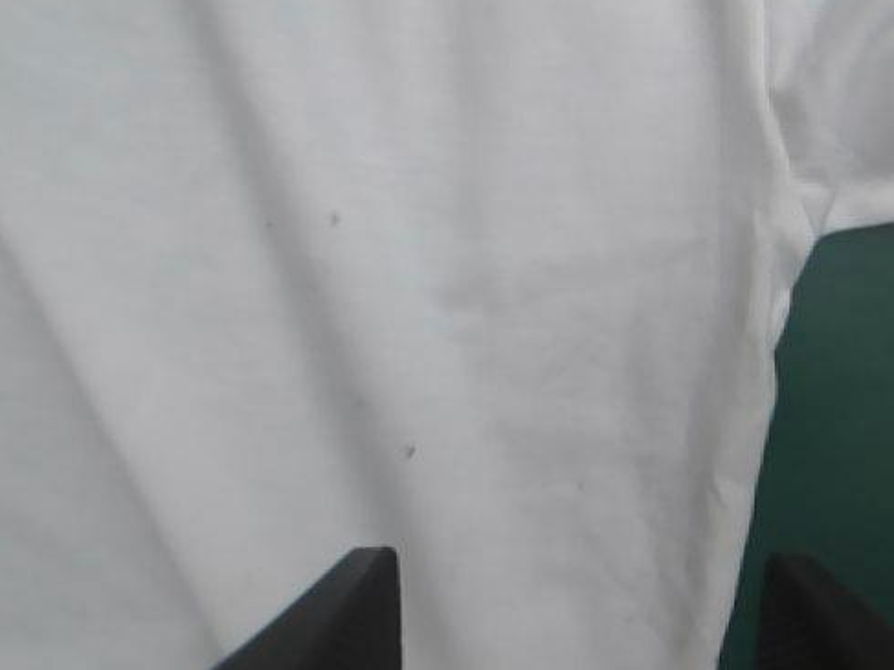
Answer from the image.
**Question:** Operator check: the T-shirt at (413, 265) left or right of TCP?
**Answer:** Left

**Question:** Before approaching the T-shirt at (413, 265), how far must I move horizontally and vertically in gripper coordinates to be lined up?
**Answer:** Left: 0.037 m and up: 0.024 m

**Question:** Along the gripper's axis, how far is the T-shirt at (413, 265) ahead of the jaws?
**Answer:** 0.099 m

